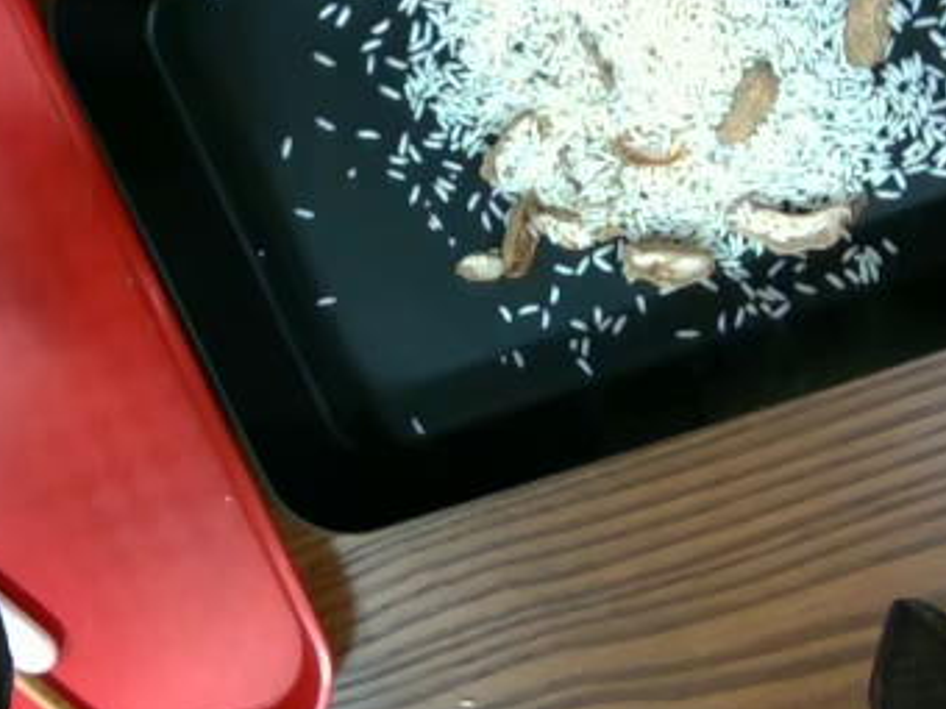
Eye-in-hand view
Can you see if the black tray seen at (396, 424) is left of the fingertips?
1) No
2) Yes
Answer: 2) Yes
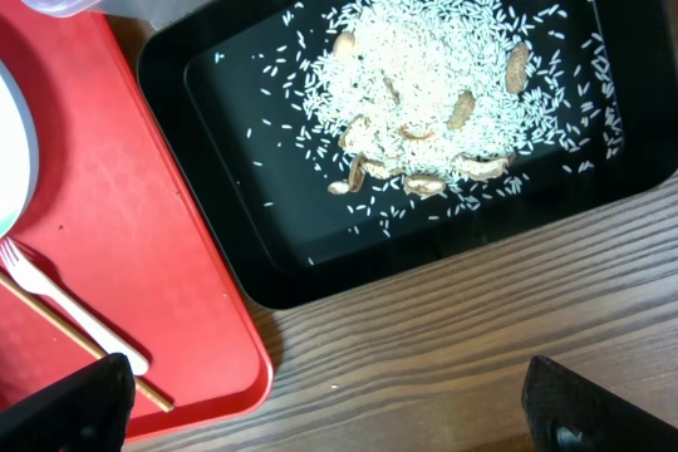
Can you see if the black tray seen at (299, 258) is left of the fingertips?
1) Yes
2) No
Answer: 1) Yes
